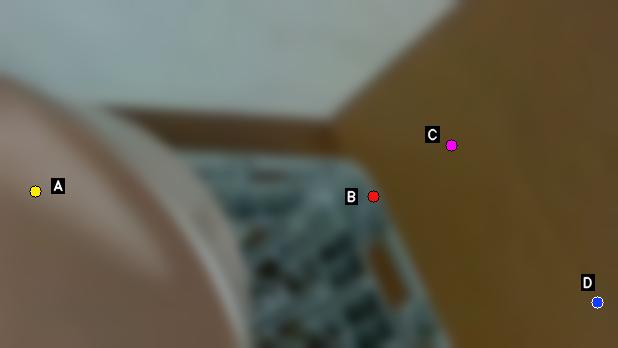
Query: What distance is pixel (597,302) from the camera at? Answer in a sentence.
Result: From where the picture was taken, pixel (597,302) is about 490 millimeters away.
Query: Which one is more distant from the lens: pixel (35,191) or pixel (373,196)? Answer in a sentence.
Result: Measured from the camera, the farther of pixel (35,191) and pixel (373,196) is pixel (373,196).
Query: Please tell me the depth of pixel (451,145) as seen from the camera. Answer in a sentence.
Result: The depth of pixel (451,145) is 575 millimeters.
